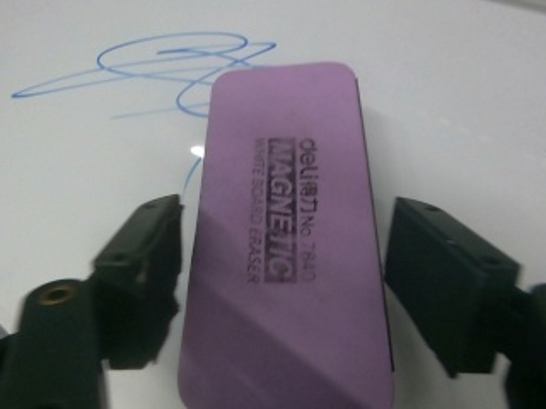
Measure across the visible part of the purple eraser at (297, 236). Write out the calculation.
Actual span ≈ 4.1 cm
Opposite edges: (197, 236), (376, 236)
Span in the image = 376 - 197 = 179 px
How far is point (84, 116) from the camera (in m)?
0.175
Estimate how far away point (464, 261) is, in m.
0.067
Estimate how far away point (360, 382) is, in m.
0.073
